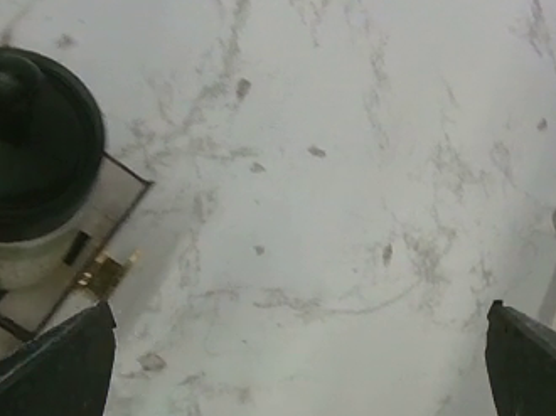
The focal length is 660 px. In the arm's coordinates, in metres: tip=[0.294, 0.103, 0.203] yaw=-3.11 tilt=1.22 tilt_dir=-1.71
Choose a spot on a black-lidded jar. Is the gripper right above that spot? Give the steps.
Black-lidded jar: at (4, 127)
Spot straight below the gripper: (137, 392)
Error right in the image ~ -0.069 m
Error up in the image ~ 0.066 m
Image right, in the arm's axes = (cos(yaw), sin(yaw)) = (cos(-3.11), sin(-3.11)) = (-1.000, -0.032)
Image up, in the arm's axes = (-sin(yaw), cos(yaw)) = (0.032, -1.000)
Move = error right * image right + error up * image up = -0.069 * (-1.000, -0.032) + 0.066 * (0.032, -1.000) = (0.071, -0.064) m
New position = tip + move = (0.294, 0.103) + (0.071, -0.064) = (0.365, 0.039) m
Length of the move = sqrt(0.071**2 + (-0.064)**2) = 0.096 m
Lined up (within 0.02 m)? 0.096 >= 0.02, so no
